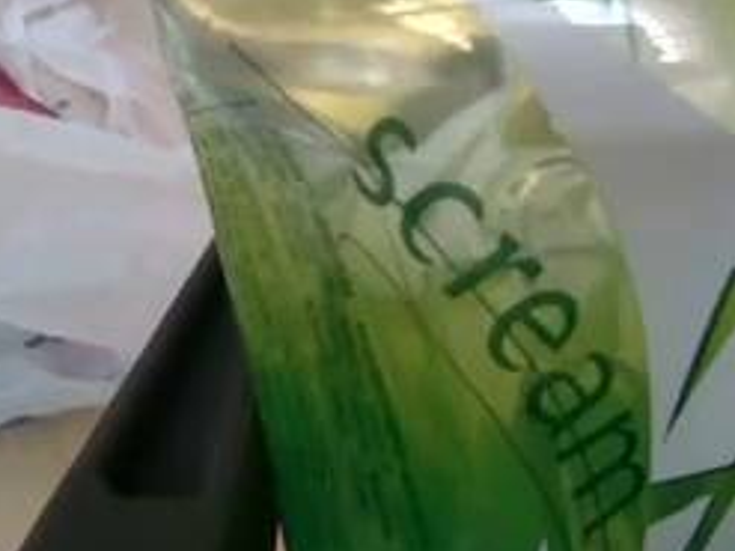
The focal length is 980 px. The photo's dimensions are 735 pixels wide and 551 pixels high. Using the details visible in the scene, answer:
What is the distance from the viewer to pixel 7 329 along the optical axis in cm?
17.2

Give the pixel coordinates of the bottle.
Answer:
[557, 272]

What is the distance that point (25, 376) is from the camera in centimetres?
18.0

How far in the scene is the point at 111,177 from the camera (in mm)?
172

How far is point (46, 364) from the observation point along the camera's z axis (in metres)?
0.182
